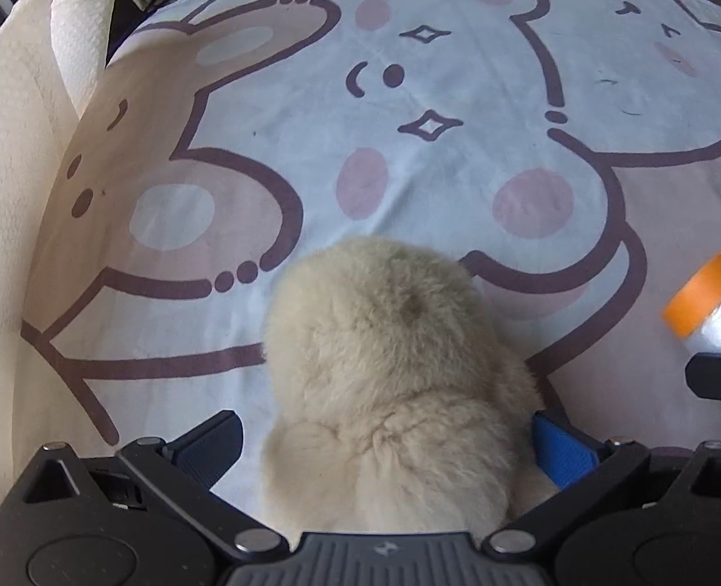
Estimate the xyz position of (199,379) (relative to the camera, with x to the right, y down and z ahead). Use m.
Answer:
(-0.082, 0.043, 0.206)

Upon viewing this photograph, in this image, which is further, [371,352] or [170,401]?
[170,401]

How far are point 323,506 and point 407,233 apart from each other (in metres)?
0.145

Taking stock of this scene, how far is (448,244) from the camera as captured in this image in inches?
8.39

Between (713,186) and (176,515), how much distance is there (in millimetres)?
324

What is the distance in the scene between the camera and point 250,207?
9.34 inches

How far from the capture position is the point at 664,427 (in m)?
0.166

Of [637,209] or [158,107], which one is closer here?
[637,209]

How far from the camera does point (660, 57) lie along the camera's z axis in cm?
25.8

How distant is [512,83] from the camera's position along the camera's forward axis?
0.824 feet

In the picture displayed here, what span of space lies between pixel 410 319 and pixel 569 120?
202 millimetres

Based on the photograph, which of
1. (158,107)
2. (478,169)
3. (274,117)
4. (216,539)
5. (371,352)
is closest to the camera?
(216,539)

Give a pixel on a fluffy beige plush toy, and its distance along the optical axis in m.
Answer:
[393, 373], 0.116 m

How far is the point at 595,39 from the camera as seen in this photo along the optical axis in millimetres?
267

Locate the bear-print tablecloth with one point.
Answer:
(443, 123)

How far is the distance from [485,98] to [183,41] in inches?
10.66

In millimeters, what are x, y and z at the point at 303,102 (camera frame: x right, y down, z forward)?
(-38, -125, 263)

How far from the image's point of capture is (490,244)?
211 millimetres

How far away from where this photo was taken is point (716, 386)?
0.400 feet
